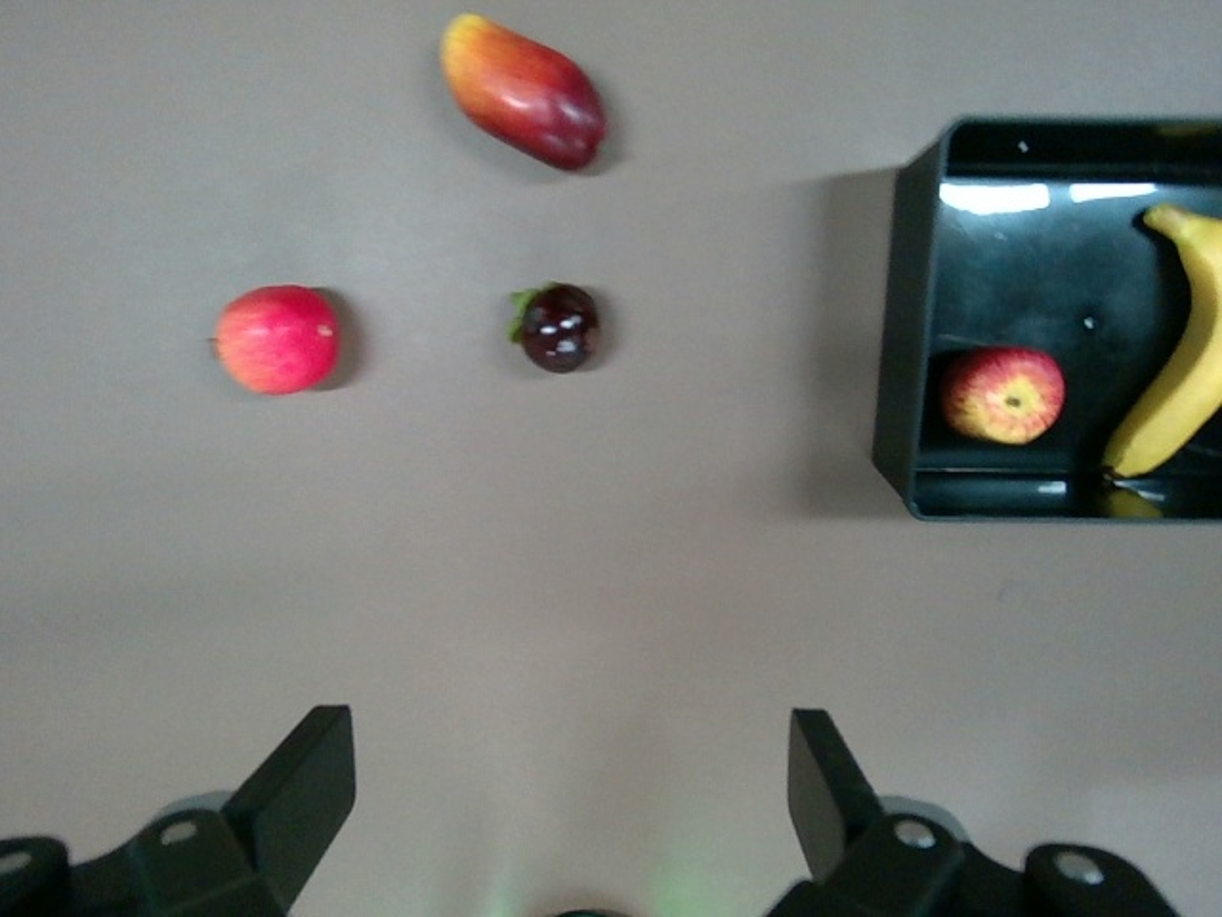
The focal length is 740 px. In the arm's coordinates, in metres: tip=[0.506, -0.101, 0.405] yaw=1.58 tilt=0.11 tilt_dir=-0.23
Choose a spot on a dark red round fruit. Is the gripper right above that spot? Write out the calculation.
Dark red round fruit: pixel (558, 325)
Where the gripper would land: (616, 445)
Error right in the picture: about -0.036 m
Error up in the picture: about 0.091 m
Picture right, in the arm's axes = (cos(yaw), sin(yaw)) = (cos(1.58), sin(1.58)) = (-0.009, 1.000)
Picture up, in the arm's axes = (-sin(yaw), cos(yaw)) = (-1.000, -0.009)
Move = error right * picture right + error up * picture up = -0.036 * (-0.009, 1.000) + 0.091 * (-1.000, -0.009) = (-0.091, -0.037) m
New position = tip + move = (0.506, -0.101) + (-0.091, -0.037) = (0.415, -0.138) m
Length of the move = sqrt((-0.091)^2 + (-0.037)^2) = 0.098 m
Lined up (within 0.02 m)? 0.098 >= 0.02, so no
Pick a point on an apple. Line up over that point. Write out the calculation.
Apple: pixel (1003, 396)
Where the gripper would land: (616, 445)
Error right in the picture: about 0.259 m
Error up in the picture: about 0.040 m
Picture right, in the arm's axes = (cos(yaw), sin(yaw)) = (cos(1.58), sin(1.58)) = (-0.009, 1.000)
Picture up, in the arm's axes = (-sin(yaw), cos(yaw)) = (-1.000, -0.009)
Move = error right * picture right + error up * picture up = 0.259 * (-0.009, 1.000) + 0.040 * (-1.000, -0.009) = (-0.042, 0.259) m
New position = tip + move = (0.506, -0.101) + (-0.042, 0.259) = (0.464, 0.158) m
Length of the move = sqrt((-0.042)^2 + 0.259^2) = 0.262 m
Lined up before the move (within 0.02 m)? 0.262 >= 0.02, so no
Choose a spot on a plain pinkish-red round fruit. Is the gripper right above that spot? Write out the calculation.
Plain pinkish-red round fruit: pixel (277, 339)
Where the gripper would land: (616, 445)
Error right in the picture: about -0.224 m
Error up in the picture: about 0.088 m
Picture right, in the arm's axes = (cos(yaw), sin(yaw)) = (cos(1.58), sin(1.58)) = (-0.009, 1.000)
Picture up, in the arm's axes = (-sin(yaw), cos(yaw)) = (-1.000, -0.009)
Move = error right * picture right + error up * picture up = -0.224 * (-0.009, 1.000) + 0.088 * (-1.000, -0.009) = (-0.086, -0.225) m
New position = tip + move = (0.506, -0.101) + (-0.086, -0.225) = (0.420, -0.326) m
Length of the move = sqrt((-0.086)^2 + (-0.225)^2) = 0.241 m
Lined up (within 0.02 m)? 0.241 >= 0.02, so no
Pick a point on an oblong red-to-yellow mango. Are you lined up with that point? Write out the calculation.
Oblong red-to-yellow mango: pixel (520, 90)
Where the gripper would land: (616, 445)
Error right in the picture: about -0.054 m
Error up in the picture: about 0.238 m
Picture right, in the arm's axes = (cos(yaw), sin(yaw)) = (cos(1.58), sin(1.58)) = (-0.009, 1.000)
Picture up, in the arm's axes = (-sin(yaw), cos(yaw)) = (-1.000, -0.009)
Move = error right * picture right + error up * picture up = -0.054 * (-0.009, 1.000) + 0.238 * (-1.000, -0.009) = (-0.238, -0.056) m
New position = tip + move = (0.506, -0.101) + (-0.238, -0.056) = (0.268, -0.157) m
Length of the move = sqrt((-0.238)^2 + (-0.056)^2) = 0.244 m
Lined up (within 0.02 m)? 0.244 >= 0.02, so no
